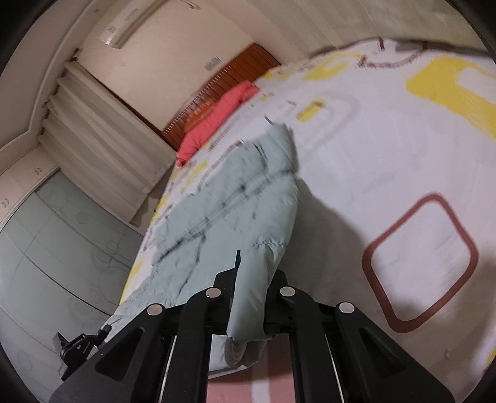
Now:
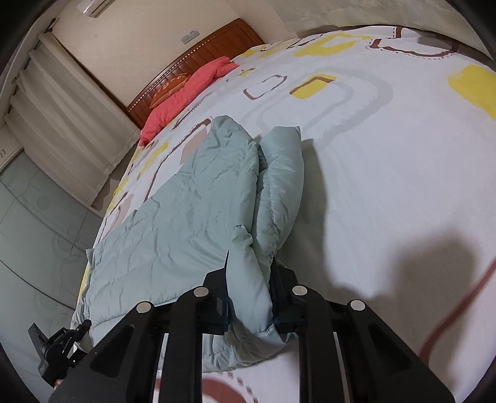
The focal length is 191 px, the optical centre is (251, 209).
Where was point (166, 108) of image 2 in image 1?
[199, 131]
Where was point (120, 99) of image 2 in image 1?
[154, 123]
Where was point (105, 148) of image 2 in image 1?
[143, 168]
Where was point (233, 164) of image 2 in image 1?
[259, 169]
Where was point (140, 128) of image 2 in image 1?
[176, 150]
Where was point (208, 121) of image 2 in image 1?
[240, 143]
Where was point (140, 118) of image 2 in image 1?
[175, 141]
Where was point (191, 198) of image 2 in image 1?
[233, 193]
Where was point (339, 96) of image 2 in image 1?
[326, 117]
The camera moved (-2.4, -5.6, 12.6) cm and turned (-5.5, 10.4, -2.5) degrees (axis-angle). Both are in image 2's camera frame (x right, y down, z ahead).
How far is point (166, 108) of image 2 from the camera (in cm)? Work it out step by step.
In image 1: (199, 131)
Lens distortion: too large to triangulate
Estimated depth ≈ 110.0 cm
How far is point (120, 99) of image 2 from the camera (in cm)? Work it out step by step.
In image 1: (154, 123)
Lens distortion: too large to triangulate
Estimated depth ≈ 129.3 cm
